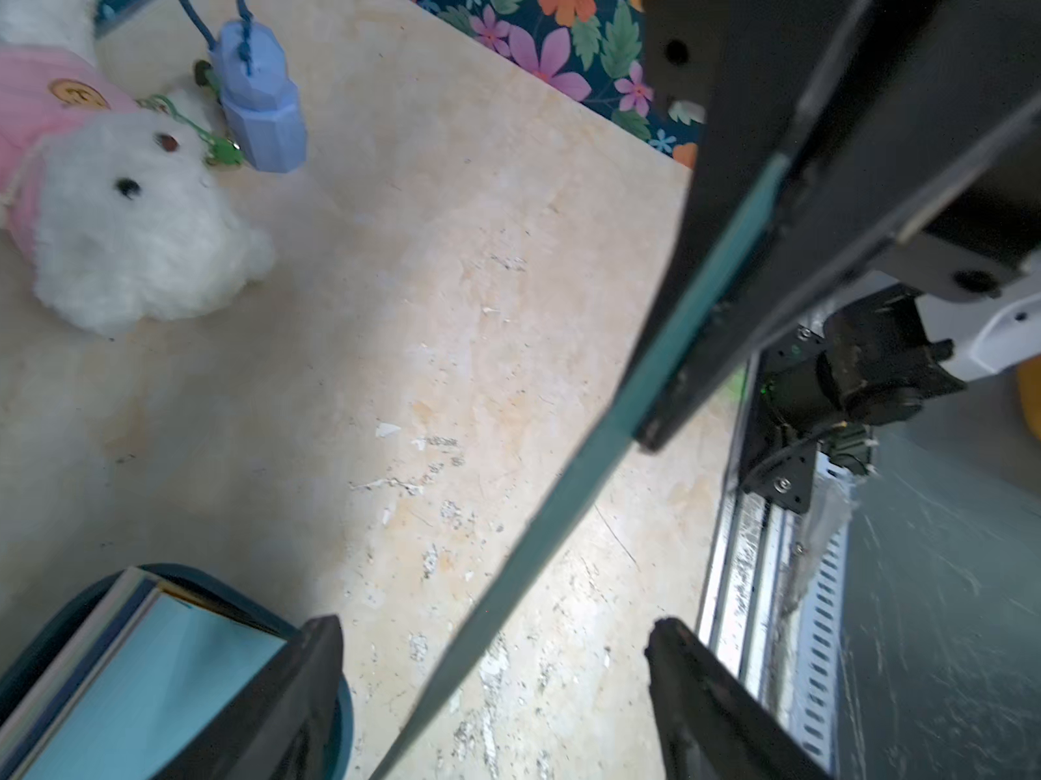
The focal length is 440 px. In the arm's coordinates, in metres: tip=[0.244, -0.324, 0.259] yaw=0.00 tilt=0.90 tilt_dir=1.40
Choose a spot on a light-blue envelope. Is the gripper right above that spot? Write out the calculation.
Light-blue envelope: at (168, 674)
Where the gripper would land: (431, 609)
Offset right in the picture ≈ -0.129 m
Offset up in the picture ≈ -0.023 m
Picture right, in the arm's axes = (cos(yaw), sin(yaw)) = (cos(0.00), sin(0.00)) = (1.000, 0.000)
Picture up, in the arm's axes = (-sin(yaw), cos(yaw)) = (0.000, 1.000)
Move = offset right × picture right + offset up × picture up = -0.129 × (1.000, 0.000) + (-0.023) × (0.000, 1.000) = (-0.129, -0.023) m
New position = tip + move = (0.244, -0.324) + (-0.129, -0.023) = (0.115, -0.347) m
Distance to move = √((-0.129)² + (-0.023)²) = 0.131 m
Lined up (within 0.02 m)? 0.131 ≥ 0.02, so no
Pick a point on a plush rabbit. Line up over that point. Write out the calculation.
Plush rabbit: at (119, 222)
Where the gripper would land: (431, 609)
Offset right in the picture ≈ -0.205 m
Offset up in the picture ≈ 0.203 m
Picture right, in the arm's axes = (cos(yaw), sin(yaw)) = (cos(0.00), sin(0.00)) = (1.000, 0.000)
Picture up, in the arm's axes = (-sin(yaw), cos(yaw)) = (0.000, 1.000)
Move = offset right × picture right + offset up × picture up = -0.205 × (1.000, 0.000) + 0.203 × (0.000, 1.000) = (-0.205, 0.203) m
New position = tip + move = (0.244, -0.324) + (-0.205, 0.203) = (0.039, -0.121) m
Distance to move = √((-0.205)² + 0.203²) = 0.289 m
Lined up to begin with (within 0.02 m)? 0.289 ≥ 0.02, so no
